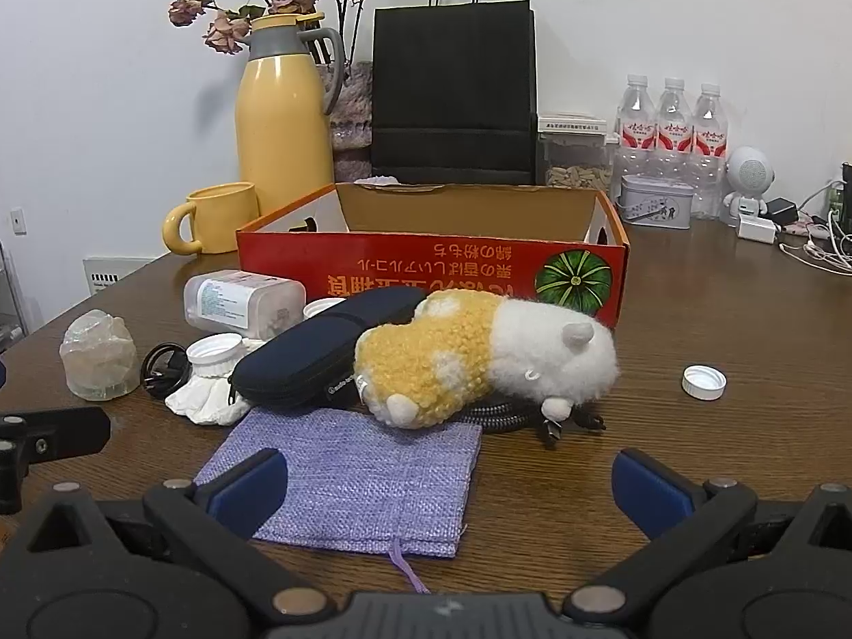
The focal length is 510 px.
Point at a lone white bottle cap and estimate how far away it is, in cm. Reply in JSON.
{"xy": [704, 382], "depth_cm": 30.1}
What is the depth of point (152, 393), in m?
0.302
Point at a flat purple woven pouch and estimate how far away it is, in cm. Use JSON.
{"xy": [354, 490], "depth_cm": 21.9}
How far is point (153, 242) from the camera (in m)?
1.083
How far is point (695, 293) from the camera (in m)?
0.456
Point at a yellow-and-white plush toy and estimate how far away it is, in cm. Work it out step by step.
Location: (488, 353)
Opposite edges: (353, 370), (610, 333)
Span in pixels = sqrt((610 - 353)**2 + (370 - 333)**2) = 260 px
Real span ~ 12.8 cm
Distance from the camera = focal length * real span / span in pixels = 510 * 12.8 / 260 = 25.1 cm
